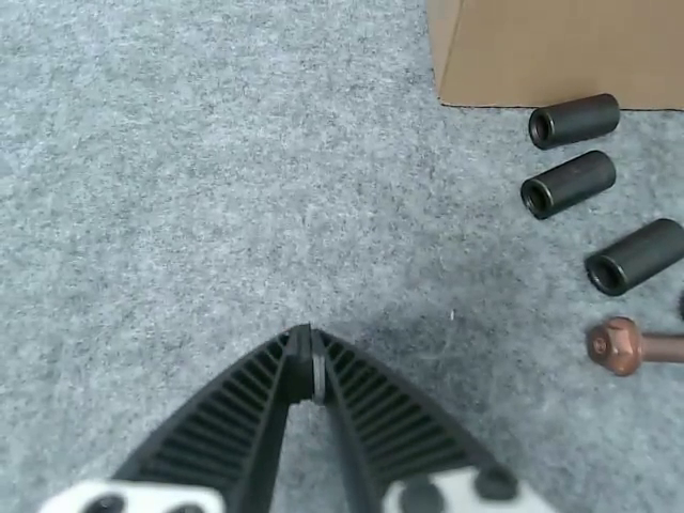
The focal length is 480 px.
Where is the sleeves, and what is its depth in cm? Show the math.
Position in the image: (566, 182)
Endpoints: (560, 164), (577, 203)
Size in the image = √((577 − 560)² + (203 − 164)²) = 43 px
Physical size ≈ 1.7 cm
Distance = focal length × physical size ÷ size in the image = 480 × 1.7 ÷ 43 = 19.0 cm
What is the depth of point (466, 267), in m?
0.193
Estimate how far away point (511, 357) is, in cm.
17.7
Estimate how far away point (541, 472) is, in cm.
16.0
